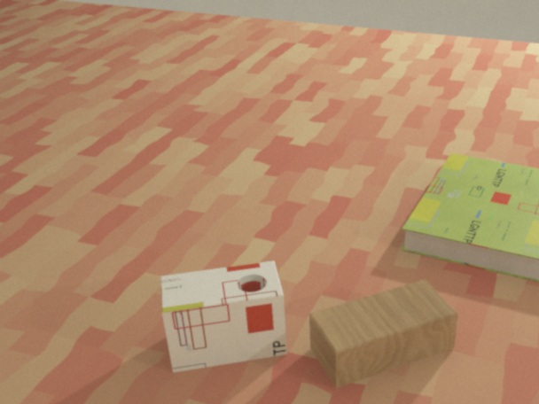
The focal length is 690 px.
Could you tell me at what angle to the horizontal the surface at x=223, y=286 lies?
approx. 0 deg
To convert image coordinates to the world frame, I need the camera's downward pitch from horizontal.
approx. 30 deg
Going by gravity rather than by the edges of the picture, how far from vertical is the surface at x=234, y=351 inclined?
approx. 0 deg
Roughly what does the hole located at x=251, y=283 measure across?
approx. 17 mm
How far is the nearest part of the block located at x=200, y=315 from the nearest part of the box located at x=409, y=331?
approx. 14 mm
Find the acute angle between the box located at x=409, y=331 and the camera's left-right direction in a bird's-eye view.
approx. 20 deg
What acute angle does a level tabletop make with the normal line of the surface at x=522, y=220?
approx. 90 deg
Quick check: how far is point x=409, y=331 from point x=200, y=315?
approx. 113 mm
